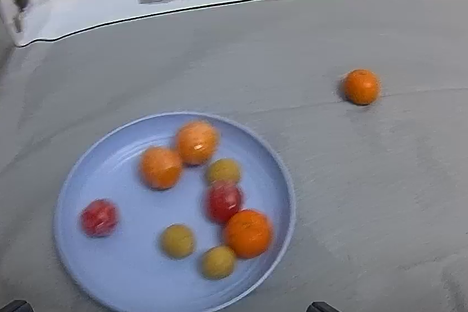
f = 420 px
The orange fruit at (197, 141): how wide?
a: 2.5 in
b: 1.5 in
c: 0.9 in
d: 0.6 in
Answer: b
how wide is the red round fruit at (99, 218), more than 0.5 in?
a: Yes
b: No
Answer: a
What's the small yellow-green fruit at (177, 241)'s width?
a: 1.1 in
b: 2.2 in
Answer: a
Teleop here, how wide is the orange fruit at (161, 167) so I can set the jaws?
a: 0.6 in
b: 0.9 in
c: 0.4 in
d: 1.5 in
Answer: d
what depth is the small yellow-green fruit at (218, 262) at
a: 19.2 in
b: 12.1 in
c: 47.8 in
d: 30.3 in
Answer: b
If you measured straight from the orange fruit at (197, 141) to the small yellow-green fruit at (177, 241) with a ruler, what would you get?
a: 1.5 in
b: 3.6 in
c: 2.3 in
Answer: b
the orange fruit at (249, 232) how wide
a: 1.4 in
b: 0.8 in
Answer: a
